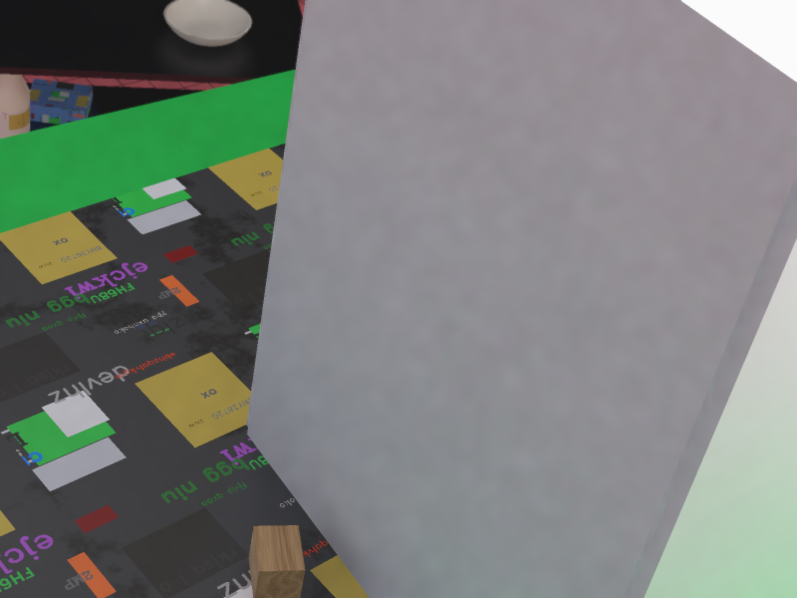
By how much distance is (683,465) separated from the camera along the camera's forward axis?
541mm

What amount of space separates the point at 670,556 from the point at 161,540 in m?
0.323

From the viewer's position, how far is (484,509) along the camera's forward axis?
0.659 metres

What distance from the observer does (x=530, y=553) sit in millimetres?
636

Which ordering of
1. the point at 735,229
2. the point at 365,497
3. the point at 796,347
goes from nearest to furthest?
the point at 735,229 → the point at 796,347 → the point at 365,497

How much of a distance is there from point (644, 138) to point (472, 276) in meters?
0.133

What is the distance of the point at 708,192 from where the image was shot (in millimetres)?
490

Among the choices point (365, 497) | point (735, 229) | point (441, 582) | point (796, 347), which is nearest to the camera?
point (735, 229)

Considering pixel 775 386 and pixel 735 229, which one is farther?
pixel 775 386

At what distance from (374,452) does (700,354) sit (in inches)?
10.19

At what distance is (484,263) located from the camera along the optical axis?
61.1cm

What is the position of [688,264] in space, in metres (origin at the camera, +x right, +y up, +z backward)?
(0.104, 0.012, -0.507)

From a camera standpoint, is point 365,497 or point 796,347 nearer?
point 796,347

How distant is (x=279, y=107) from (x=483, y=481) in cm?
57.2

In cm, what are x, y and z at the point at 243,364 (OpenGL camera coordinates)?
(-9.9, -4.2, -90.7)

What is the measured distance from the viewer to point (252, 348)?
0.921m

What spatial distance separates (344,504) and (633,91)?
345mm

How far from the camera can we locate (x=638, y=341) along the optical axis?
54.0 cm

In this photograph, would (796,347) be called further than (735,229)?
Yes

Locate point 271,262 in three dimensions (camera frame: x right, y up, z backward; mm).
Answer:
(-69, 20, -777)

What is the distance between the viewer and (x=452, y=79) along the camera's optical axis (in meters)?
0.598

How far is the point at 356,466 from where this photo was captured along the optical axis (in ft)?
2.473

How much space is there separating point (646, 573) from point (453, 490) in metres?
0.127
